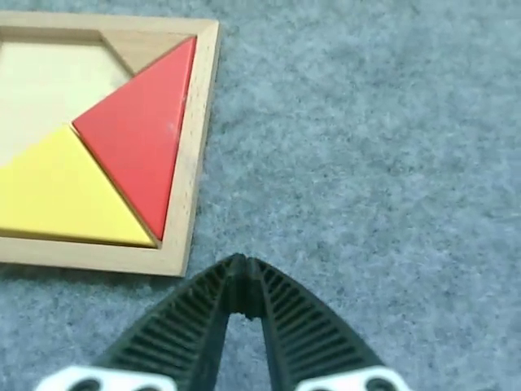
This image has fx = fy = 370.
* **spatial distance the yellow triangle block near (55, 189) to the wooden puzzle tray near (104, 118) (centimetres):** 4
